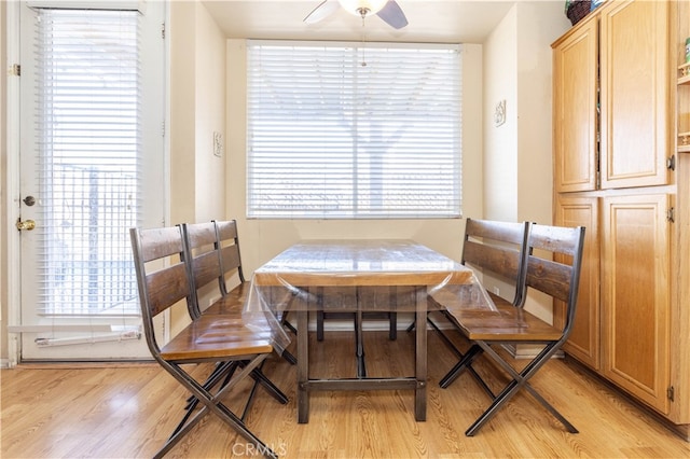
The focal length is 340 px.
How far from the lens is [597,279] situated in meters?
1.95

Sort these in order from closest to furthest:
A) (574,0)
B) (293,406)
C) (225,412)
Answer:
(225,412)
(293,406)
(574,0)

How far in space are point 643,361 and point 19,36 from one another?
13.3 feet

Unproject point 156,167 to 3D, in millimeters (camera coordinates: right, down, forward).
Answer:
(-1246, -411, 2270)

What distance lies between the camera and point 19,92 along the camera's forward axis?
222cm

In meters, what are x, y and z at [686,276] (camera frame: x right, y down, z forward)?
(1.51, 0.21, 1.52)

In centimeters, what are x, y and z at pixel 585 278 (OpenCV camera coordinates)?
(143, 29, 204)

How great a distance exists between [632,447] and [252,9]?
3.26 metres

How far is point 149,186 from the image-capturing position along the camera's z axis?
7.43 ft

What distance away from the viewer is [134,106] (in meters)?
2.25

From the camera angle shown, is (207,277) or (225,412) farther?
(207,277)

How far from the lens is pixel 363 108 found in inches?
112

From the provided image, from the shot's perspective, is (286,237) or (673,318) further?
(286,237)

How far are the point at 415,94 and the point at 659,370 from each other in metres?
2.34

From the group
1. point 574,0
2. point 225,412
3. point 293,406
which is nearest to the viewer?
point 225,412

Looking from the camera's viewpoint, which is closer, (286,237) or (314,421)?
(314,421)

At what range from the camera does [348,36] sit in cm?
275

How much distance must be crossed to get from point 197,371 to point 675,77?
2.96m

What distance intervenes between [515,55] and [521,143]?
61cm

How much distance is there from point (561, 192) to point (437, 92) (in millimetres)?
1269

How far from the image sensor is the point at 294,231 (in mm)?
2824

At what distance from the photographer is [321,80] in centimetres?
282

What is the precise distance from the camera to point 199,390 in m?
1.38
